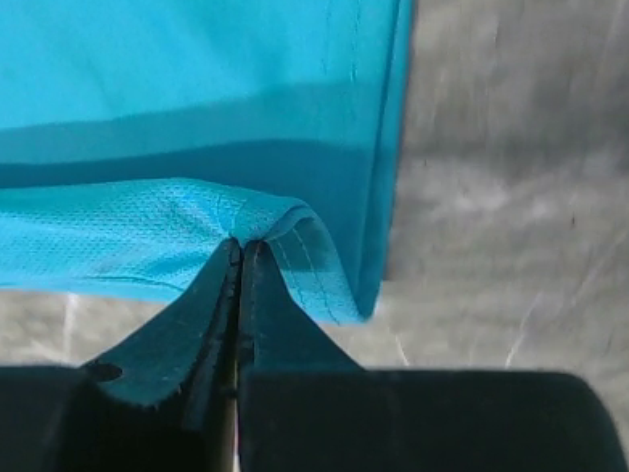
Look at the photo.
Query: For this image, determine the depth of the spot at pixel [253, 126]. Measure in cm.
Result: Close to 17.4 cm.
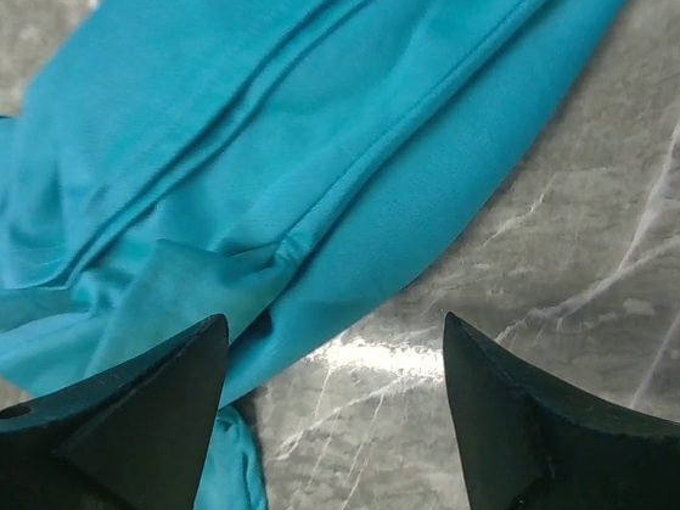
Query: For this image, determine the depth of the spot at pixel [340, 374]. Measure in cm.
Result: Close to 20.4 cm.
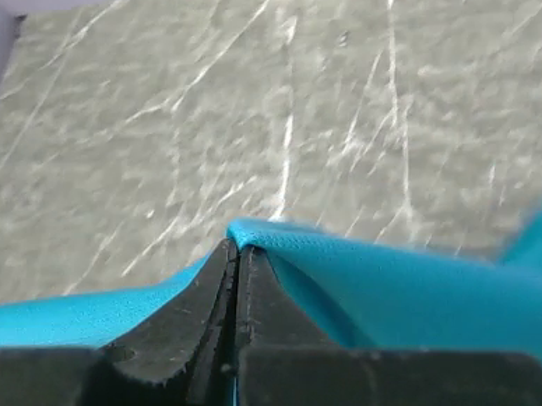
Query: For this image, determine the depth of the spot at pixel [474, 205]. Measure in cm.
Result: Close to 41.1 cm.
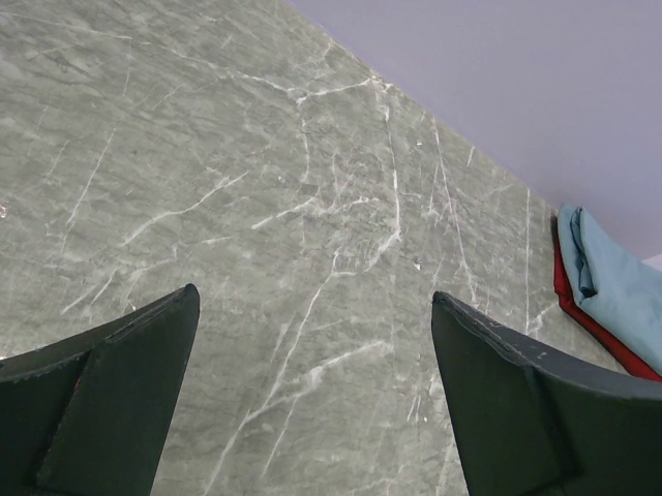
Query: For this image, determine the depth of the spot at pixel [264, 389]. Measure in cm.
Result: Close to 28.9 cm.
